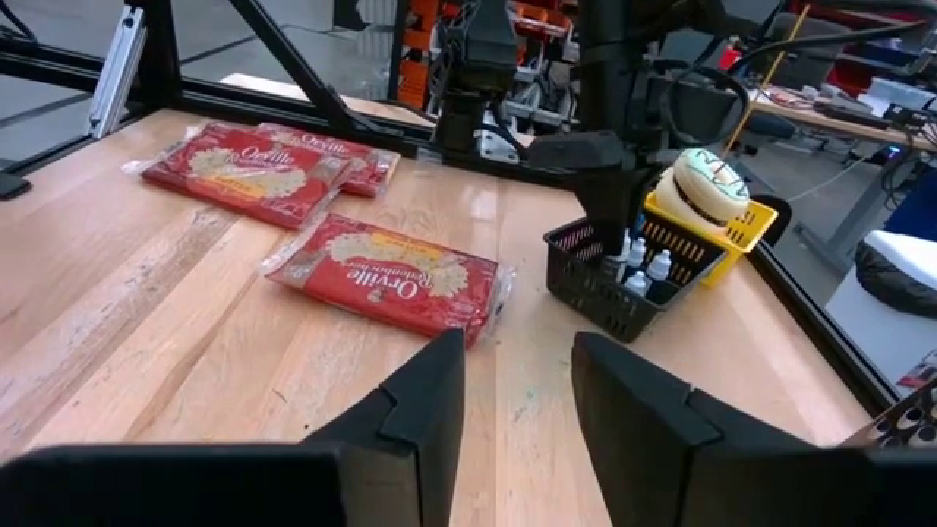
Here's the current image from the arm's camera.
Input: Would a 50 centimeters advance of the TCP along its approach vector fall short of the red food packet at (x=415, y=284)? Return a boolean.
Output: False
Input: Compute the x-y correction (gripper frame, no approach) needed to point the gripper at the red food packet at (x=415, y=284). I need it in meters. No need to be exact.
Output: Shift 0.05 meters left and 0.08 meters down.
